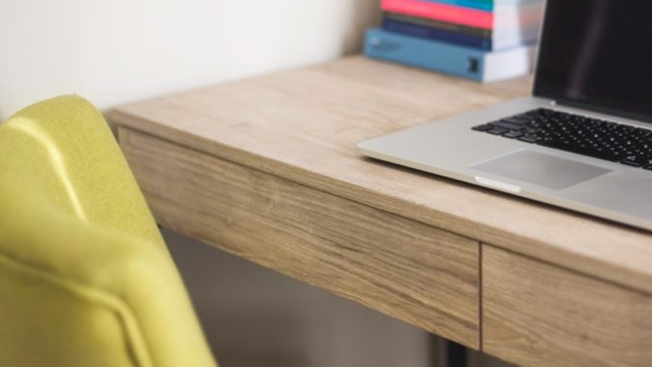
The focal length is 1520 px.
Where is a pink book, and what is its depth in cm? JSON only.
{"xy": [438, 11], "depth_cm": 168.8}
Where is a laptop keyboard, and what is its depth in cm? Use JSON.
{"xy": [627, 145], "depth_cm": 139.2}
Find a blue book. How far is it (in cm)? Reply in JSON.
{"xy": [447, 55], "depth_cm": 166.0}
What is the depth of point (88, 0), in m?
1.527
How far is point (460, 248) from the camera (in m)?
1.271
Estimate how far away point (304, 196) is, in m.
1.387
